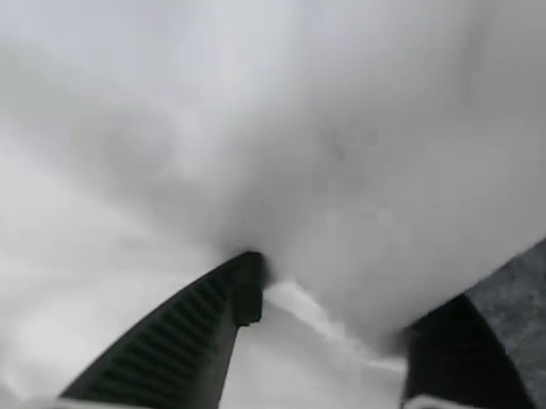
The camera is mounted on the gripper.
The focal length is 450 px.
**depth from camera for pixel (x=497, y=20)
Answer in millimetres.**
About 84mm

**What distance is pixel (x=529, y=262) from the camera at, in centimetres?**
About 11.5cm

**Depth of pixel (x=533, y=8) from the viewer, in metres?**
About 0.081m

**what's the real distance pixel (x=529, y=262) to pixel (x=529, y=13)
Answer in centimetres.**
About 6.3cm

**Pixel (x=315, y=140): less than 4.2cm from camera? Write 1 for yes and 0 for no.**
0

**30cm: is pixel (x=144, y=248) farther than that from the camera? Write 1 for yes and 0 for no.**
0

